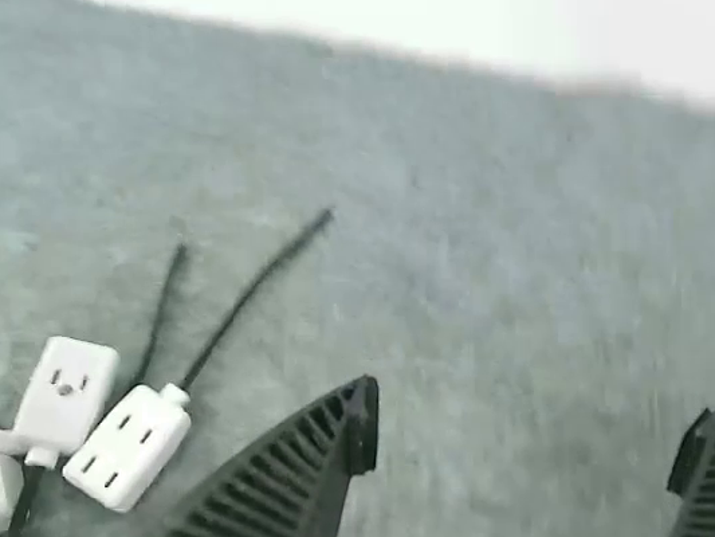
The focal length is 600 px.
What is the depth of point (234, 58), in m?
0.450
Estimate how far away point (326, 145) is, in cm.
40.9
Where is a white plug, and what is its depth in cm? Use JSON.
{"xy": [73, 377], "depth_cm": 28.0}
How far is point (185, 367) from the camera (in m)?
0.314
